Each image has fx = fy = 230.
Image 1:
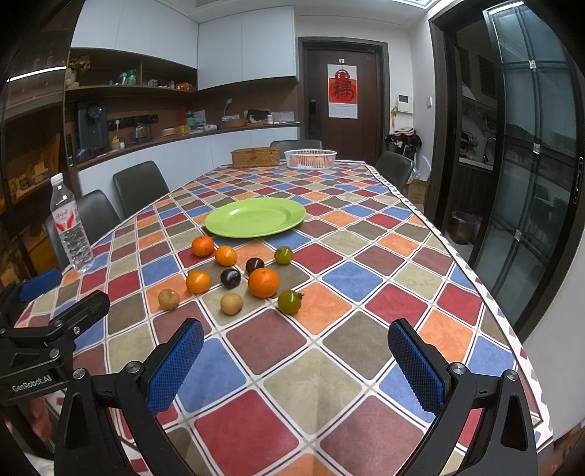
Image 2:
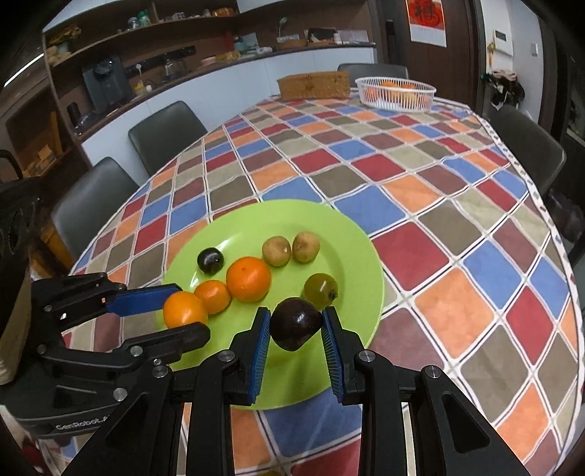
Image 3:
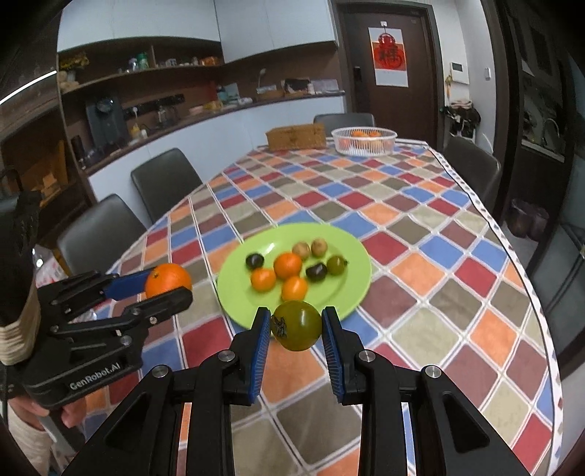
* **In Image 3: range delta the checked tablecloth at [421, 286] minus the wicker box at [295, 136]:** -0.60m
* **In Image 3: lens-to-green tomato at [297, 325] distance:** 0.11m
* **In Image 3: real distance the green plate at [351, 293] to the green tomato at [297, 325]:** 0.17m
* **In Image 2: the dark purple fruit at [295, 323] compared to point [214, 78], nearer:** the dark purple fruit at [295, 323]
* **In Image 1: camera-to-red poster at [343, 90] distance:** 2.02m
